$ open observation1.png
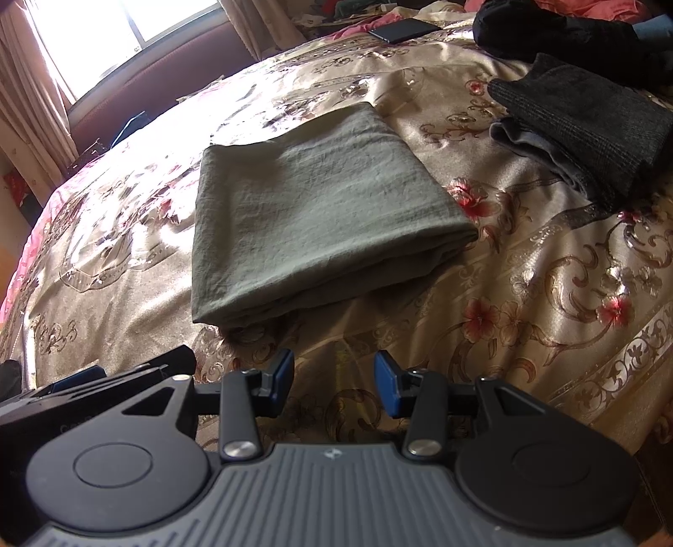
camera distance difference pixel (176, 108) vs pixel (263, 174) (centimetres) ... 65.0
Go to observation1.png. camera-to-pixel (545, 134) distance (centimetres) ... 21.7
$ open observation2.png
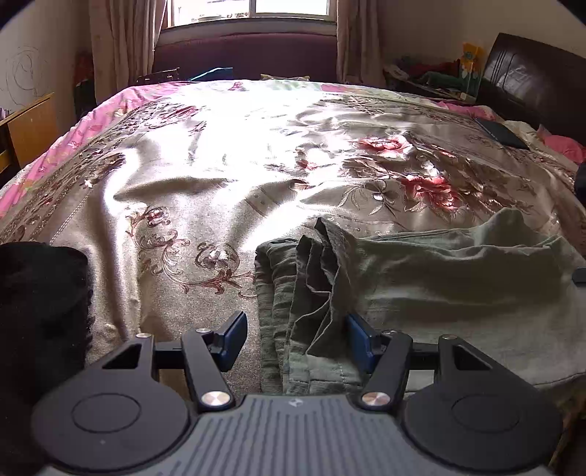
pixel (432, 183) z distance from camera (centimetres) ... 34.1
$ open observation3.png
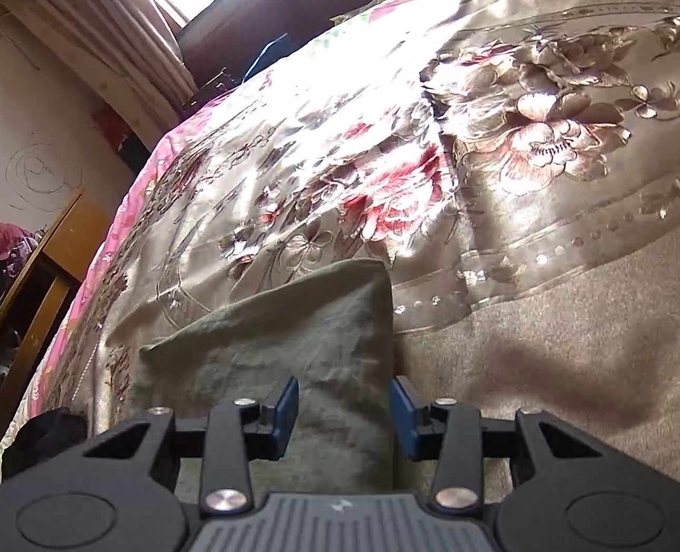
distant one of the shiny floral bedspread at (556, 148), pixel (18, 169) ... pixel (18, 169)
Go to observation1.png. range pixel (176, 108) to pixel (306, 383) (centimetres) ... 116.0
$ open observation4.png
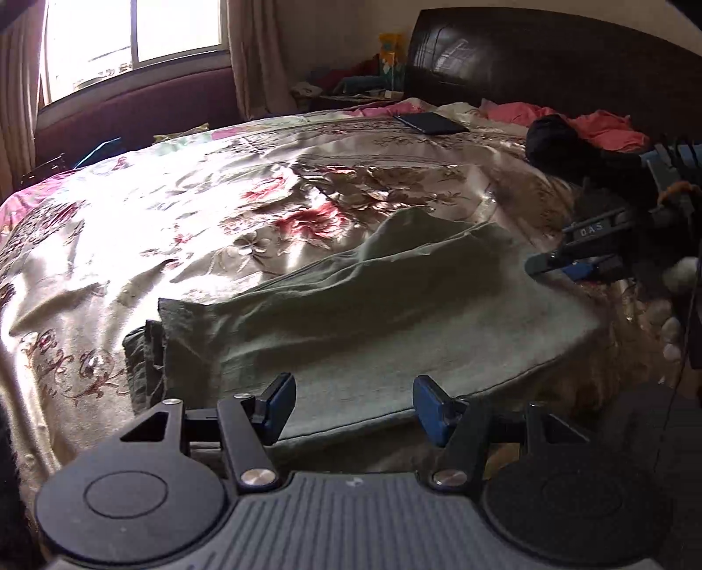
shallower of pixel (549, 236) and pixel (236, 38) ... pixel (549, 236)
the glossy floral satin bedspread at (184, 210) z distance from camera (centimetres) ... 43.9
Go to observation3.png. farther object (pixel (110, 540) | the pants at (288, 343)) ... pants at (288, 343)
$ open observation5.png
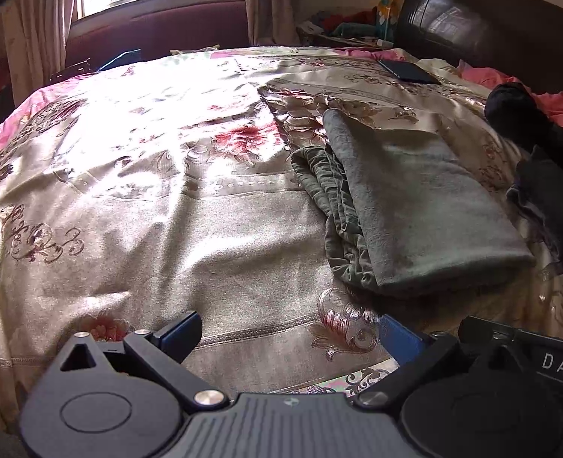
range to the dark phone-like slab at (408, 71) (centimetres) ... 79.9
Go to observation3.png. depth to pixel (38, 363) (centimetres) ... 96.5
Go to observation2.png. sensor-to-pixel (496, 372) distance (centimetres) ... 5.9
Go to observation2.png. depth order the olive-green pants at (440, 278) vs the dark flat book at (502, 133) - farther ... dark flat book
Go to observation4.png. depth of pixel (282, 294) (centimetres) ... 24.2
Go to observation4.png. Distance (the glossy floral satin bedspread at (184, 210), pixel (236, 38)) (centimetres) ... 182.5
